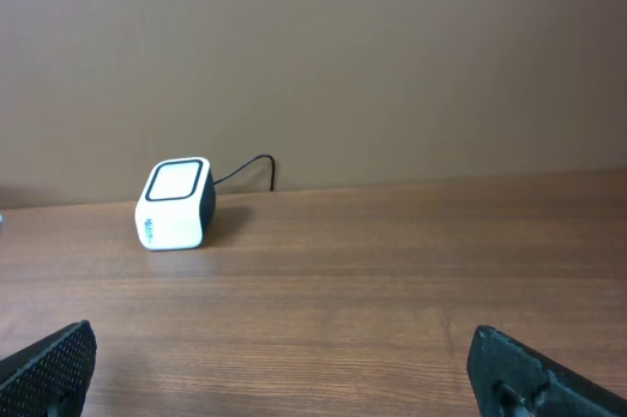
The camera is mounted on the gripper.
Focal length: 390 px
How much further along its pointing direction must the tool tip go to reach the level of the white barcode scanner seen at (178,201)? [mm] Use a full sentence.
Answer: Projected onto the approach axis, the distance from the fingertips to the white barcode scanner seen at (178,201) comes to 384 mm.
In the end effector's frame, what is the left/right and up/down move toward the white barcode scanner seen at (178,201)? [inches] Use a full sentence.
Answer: In the gripper's frame, pointing the fingers straight at the white barcode scanner seen at (178,201) calls for a shift of 5.4 in to the left and 5.5 in down.
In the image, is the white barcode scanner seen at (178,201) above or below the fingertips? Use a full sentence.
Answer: The white barcode scanner seen at (178,201) appears above the fingertips in the image.
